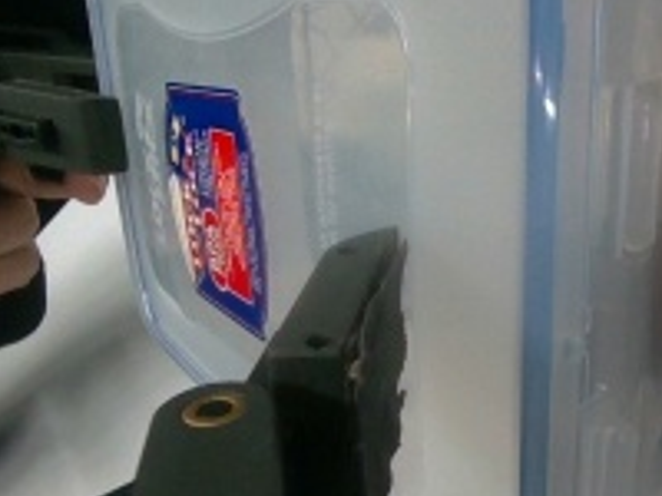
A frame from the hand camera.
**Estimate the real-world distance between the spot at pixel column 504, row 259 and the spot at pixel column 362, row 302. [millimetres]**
About 17 millimetres.

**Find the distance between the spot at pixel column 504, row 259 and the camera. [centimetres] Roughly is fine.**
It's roughly 8 centimetres from the lens.

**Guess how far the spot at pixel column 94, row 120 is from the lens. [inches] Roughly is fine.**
Roughly 9 inches from the viewpoint.

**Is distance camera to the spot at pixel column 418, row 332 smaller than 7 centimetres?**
Nope

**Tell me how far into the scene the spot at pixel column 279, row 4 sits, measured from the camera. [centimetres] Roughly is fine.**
I'd estimate 13 centimetres.

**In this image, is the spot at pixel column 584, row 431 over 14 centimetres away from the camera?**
Nope

